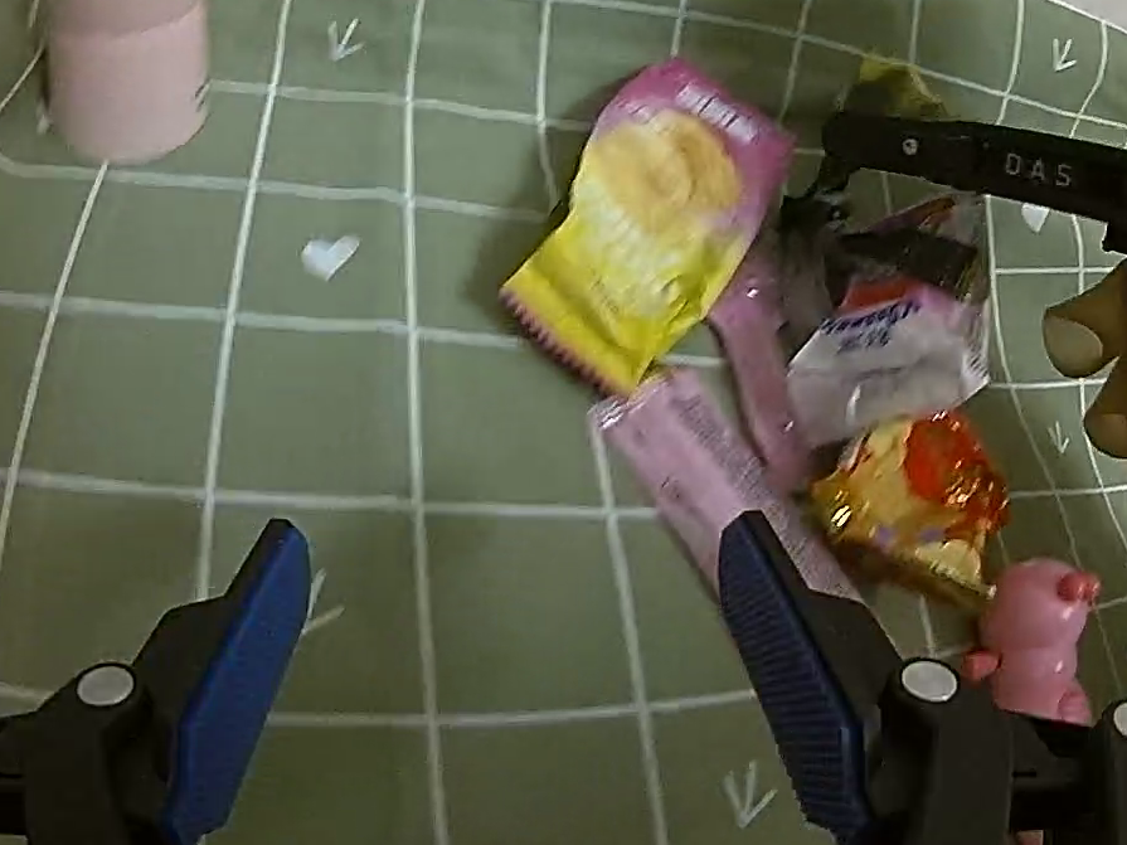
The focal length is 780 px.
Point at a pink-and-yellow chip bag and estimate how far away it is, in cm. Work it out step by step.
Position in the image: (647, 219)
Opposite edges: (570, 185), (732, 278)
Apparent size = sqrt((732 - 570)**2 + (278 - 185)**2) = 187 px
Physical size ~ 5.7 cm
Depth = focal length * physical size / apparent size = 780 * 5.7 / 187 = 23.8 cm
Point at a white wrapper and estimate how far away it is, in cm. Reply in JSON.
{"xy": [889, 348], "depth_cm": 19.5}
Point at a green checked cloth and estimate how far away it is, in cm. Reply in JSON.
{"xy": [11, 423], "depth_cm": 15.7}
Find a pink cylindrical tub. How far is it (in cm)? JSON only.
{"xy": [126, 29], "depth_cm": 18.0}
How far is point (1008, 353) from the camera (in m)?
0.278
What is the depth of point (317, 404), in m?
0.185
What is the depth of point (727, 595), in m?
0.112
